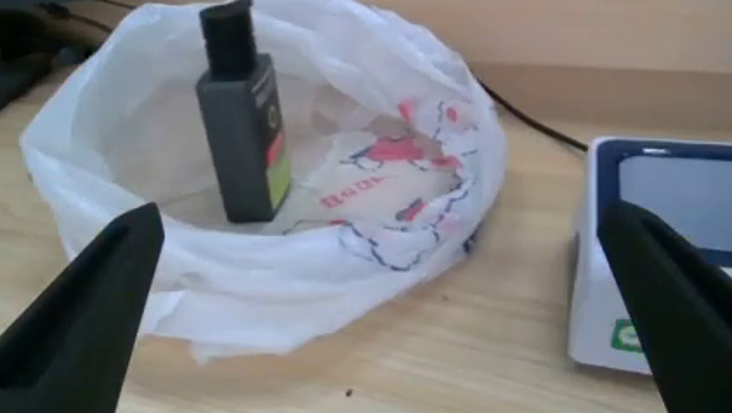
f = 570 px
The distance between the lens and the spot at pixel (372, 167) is 446 mm.
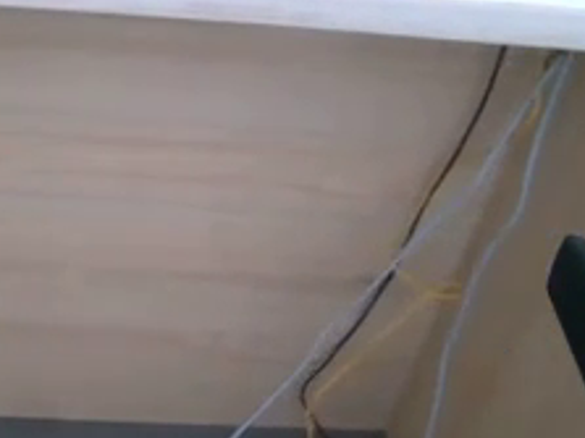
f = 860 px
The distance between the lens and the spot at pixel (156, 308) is 1110 mm.
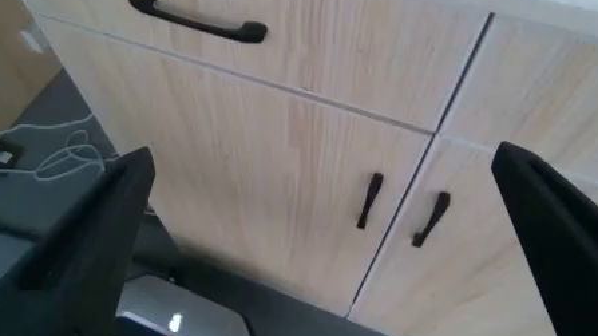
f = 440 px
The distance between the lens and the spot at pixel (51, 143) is 1337 mm.
